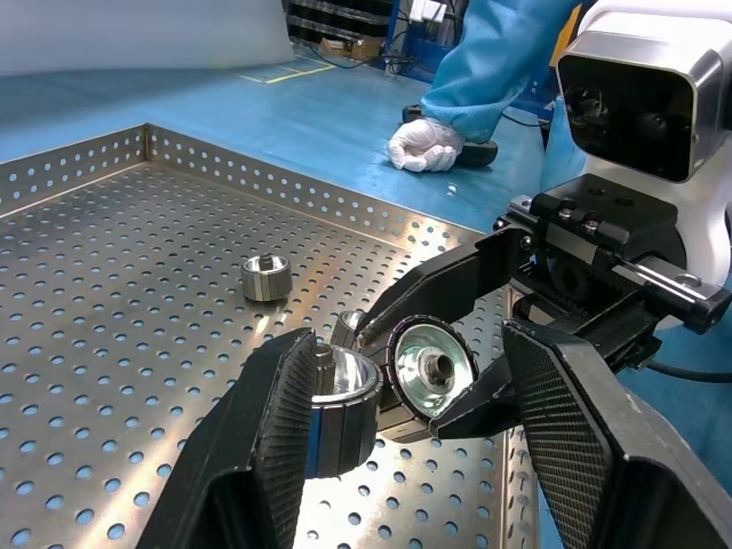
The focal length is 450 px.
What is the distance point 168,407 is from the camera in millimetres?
239

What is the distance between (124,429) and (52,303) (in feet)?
0.37

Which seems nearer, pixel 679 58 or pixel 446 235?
pixel 679 58

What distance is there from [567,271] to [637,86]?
6.6 cm

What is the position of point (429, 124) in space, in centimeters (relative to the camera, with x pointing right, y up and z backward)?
(9.6, 23.3, -68.1)

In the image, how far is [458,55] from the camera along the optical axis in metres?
0.63

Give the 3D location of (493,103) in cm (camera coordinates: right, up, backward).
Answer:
(18.3, 25.2, -64.6)

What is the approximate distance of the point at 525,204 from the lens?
0.582 feet

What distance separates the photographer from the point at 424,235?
0.44 m

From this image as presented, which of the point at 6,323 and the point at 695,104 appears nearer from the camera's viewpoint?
the point at 695,104

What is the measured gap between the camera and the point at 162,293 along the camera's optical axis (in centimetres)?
31.3

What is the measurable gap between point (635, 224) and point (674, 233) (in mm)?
23

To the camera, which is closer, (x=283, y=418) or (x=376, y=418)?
(x=283, y=418)

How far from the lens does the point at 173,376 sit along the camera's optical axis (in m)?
0.26

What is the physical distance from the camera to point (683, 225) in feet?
0.51

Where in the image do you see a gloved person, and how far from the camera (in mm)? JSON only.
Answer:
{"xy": [427, 145], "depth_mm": 690}

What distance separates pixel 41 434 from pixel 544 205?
9.68 inches

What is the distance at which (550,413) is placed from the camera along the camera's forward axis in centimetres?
8.1
